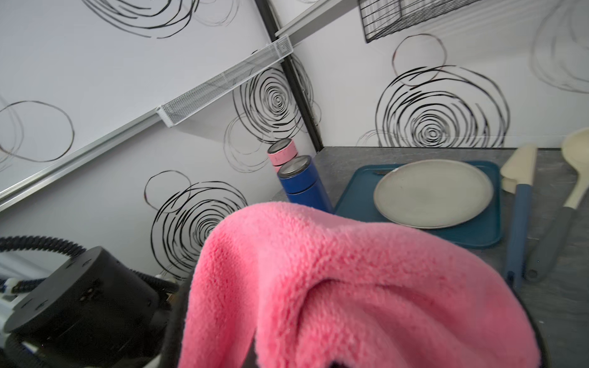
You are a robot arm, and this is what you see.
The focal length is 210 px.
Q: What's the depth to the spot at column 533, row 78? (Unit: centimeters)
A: 42.2 centimeters
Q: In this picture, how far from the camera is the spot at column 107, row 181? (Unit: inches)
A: 20.4 inches
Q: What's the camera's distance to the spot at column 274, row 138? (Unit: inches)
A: 32.0 inches
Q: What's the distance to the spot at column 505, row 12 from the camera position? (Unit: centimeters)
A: 40.1 centimeters
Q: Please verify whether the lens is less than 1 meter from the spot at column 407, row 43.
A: yep
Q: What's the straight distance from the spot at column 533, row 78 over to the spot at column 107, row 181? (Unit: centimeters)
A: 96.0 centimeters
